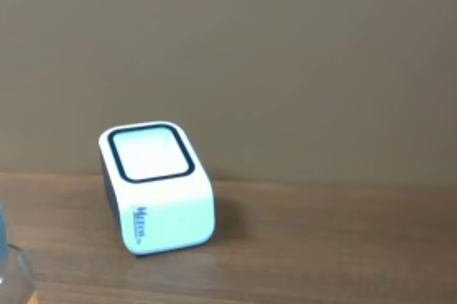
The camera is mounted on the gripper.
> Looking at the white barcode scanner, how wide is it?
93 millimetres
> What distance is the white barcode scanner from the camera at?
483 millimetres
